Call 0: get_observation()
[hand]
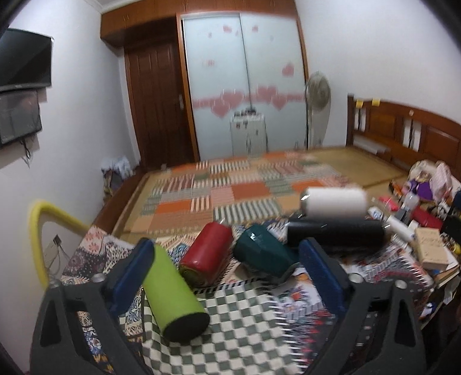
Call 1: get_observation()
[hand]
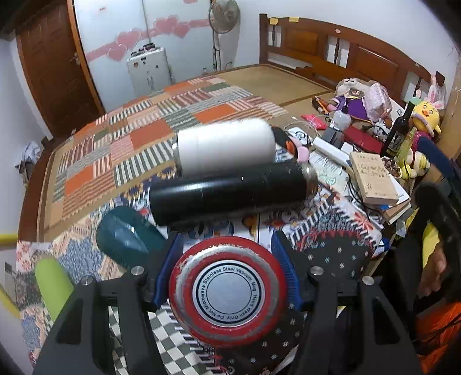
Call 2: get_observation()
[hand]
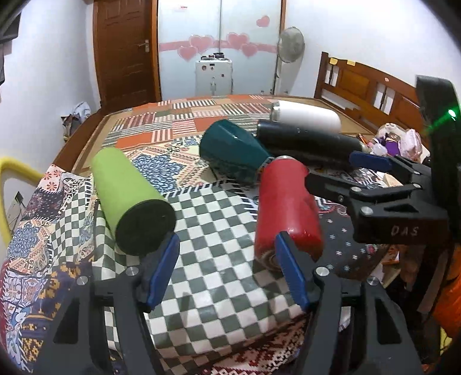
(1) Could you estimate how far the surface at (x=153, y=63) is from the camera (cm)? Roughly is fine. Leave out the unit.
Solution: 153
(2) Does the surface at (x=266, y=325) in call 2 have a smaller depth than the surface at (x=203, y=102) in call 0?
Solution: Yes.
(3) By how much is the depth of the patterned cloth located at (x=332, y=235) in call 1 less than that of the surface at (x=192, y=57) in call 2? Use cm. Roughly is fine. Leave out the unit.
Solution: 145
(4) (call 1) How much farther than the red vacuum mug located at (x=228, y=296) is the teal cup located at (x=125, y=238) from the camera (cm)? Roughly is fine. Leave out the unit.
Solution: 10
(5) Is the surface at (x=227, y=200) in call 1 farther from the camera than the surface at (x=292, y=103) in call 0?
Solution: No.
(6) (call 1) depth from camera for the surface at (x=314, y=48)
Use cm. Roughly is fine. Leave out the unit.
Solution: 94
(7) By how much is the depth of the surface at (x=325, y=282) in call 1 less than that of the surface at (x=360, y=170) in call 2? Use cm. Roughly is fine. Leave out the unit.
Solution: 24
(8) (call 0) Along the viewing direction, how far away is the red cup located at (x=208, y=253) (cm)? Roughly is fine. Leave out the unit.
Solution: 27
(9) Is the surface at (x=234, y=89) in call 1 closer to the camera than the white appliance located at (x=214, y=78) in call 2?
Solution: Yes.
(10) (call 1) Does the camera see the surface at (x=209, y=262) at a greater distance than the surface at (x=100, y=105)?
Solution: No.
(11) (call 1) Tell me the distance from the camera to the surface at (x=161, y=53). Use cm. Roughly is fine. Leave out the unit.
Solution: 122
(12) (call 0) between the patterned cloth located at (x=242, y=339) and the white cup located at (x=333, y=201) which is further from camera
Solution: white cup
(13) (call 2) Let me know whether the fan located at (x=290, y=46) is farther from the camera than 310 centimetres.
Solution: No.
